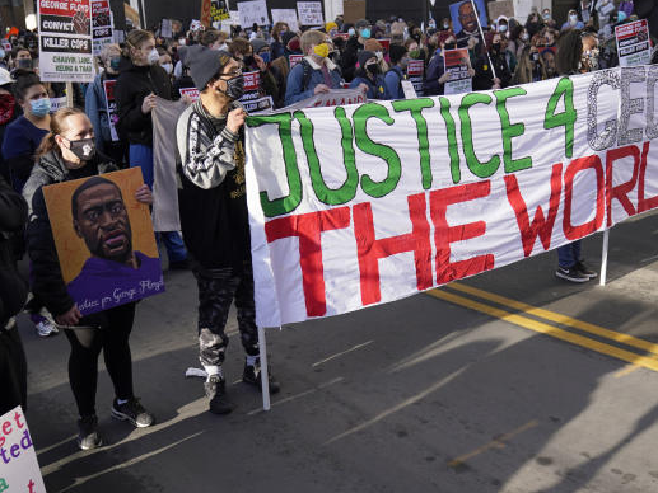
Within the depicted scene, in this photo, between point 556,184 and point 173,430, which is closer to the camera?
point 173,430

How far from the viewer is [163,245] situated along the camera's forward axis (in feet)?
29.0

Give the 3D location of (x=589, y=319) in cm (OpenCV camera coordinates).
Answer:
(202, 57, 612)

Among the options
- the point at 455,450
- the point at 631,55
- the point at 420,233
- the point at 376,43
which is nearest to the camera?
the point at 455,450

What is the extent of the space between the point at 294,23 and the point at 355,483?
1074 inches

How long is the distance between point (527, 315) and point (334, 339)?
5.07 ft

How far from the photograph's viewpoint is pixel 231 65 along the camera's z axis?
15.8 ft

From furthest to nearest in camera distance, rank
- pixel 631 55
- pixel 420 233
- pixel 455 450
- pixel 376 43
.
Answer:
pixel 376 43 → pixel 631 55 → pixel 420 233 → pixel 455 450

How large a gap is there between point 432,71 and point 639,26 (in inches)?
224

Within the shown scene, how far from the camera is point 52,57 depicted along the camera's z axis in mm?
7837

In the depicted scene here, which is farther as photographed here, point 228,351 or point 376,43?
point 376,43

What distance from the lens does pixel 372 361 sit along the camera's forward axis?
565cm

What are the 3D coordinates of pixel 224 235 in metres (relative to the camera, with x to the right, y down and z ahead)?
(-0.61, -0.06, 4.82)

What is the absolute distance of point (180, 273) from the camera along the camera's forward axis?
8167mm

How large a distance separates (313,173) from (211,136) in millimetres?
677

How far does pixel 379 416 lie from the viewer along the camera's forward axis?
4825 millimetres

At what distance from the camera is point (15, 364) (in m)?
3.90

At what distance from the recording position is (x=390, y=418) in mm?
4777

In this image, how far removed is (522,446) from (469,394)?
0.71m

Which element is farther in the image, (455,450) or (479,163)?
(479,163)

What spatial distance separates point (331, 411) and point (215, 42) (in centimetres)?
744

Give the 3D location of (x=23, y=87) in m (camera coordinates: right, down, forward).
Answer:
(-2.30, -1.20, 6.33)

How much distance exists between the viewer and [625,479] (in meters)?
3.94
